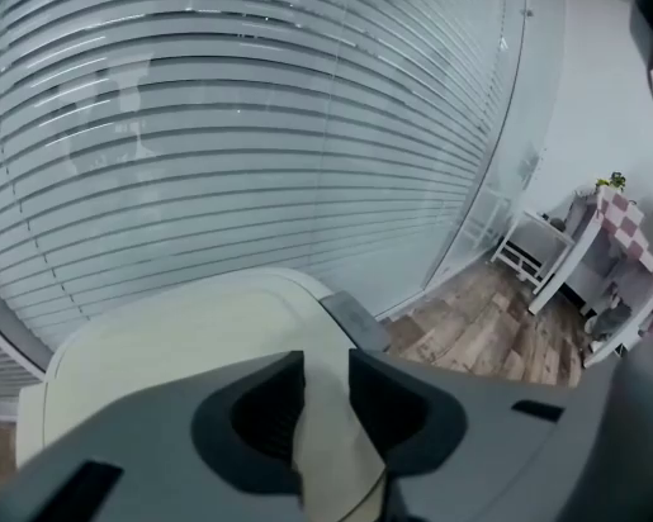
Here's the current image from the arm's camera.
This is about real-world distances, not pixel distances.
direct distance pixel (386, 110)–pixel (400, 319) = 0.754 meters
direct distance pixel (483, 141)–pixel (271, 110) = 0.595 meters
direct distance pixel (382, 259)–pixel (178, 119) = 0.478 meters
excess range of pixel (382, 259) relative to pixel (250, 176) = 0.279 meters
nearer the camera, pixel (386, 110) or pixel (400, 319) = pixel (386, 110)
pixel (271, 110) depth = 0.175 meters
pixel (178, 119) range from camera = 0.133 meters
